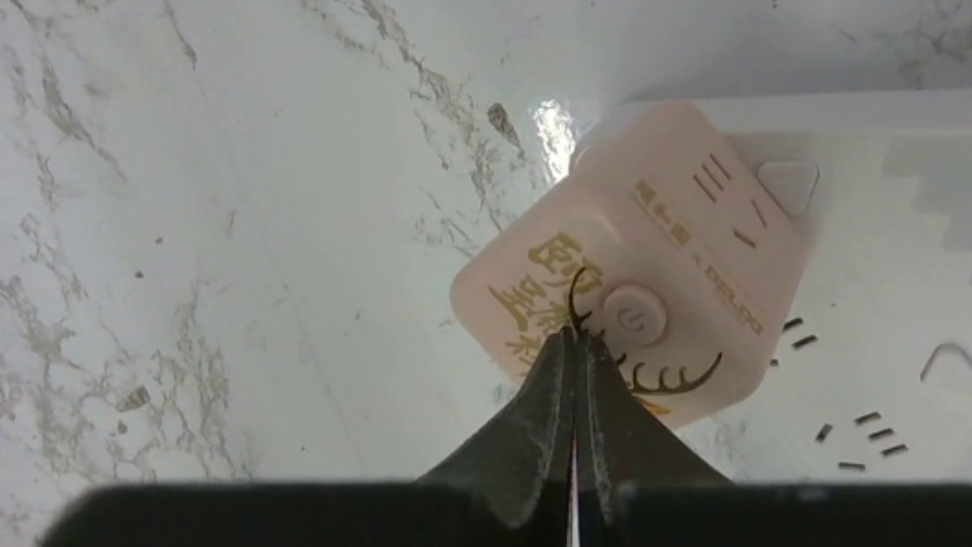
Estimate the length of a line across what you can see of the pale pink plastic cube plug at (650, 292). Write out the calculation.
Actual size ≈ 5.7 cm
Edges: (553, 189), (747, 395)
Apparent size = sqrt((747 - 553)^2 + (395 - 189)^2) = 283 px
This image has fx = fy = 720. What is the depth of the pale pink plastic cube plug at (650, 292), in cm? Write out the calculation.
Distance from the camera = focal length * actual size / apparent size = 720 * 5.7 / 283 = 14.5 cm
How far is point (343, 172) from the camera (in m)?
0.259
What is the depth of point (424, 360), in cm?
28.1
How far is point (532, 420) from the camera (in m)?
0.098
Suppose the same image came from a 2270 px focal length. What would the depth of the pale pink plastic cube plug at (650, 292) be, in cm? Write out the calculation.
Distance from the camera = focal length * actual size / apparent size = 2270 * 5.7 / 283 = 45.7 cm
